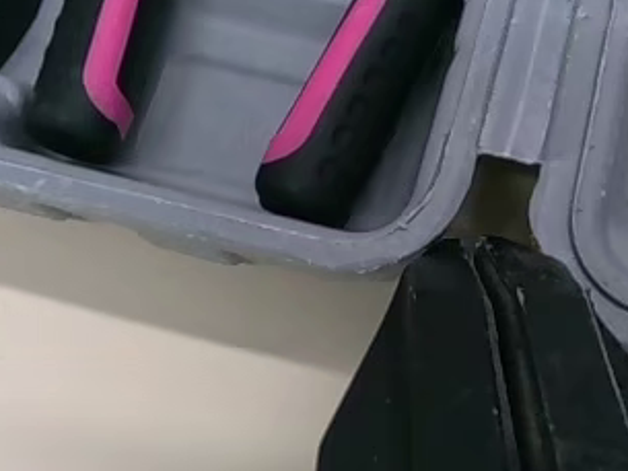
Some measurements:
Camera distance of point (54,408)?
About 4 inches.
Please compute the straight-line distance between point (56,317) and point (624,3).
Close to 3 inches.
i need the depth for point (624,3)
That's 4 inches.
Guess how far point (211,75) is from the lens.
Somewhere near 5 inches.
